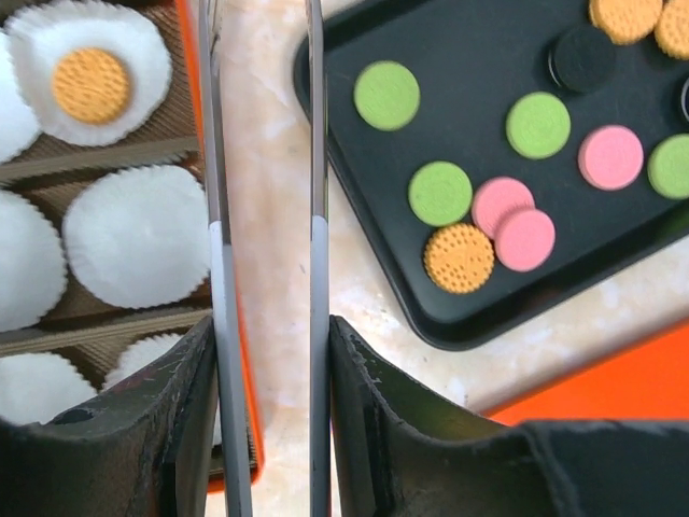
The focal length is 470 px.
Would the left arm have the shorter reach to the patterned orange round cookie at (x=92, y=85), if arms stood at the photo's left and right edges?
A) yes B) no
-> A
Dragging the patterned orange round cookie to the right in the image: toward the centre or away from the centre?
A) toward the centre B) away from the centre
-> A
